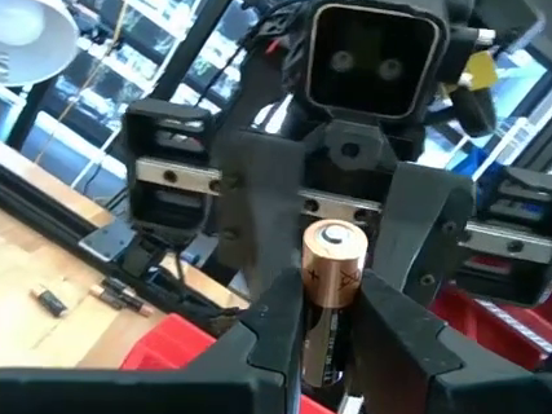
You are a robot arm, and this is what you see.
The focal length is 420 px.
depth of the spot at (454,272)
0.18 metres
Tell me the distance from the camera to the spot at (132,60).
3.12 metres
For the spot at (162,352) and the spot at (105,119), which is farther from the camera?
The spot at (105,119)
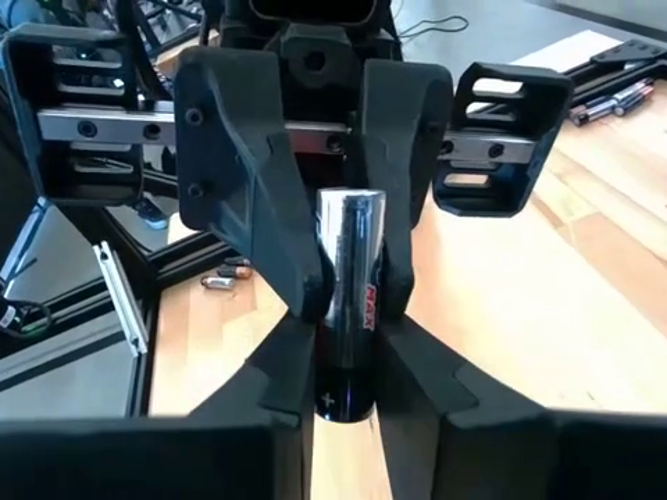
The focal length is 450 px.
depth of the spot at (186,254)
0.65 metres
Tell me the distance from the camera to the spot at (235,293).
0.58 metres
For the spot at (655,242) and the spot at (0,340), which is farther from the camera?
The spot at (0,340)
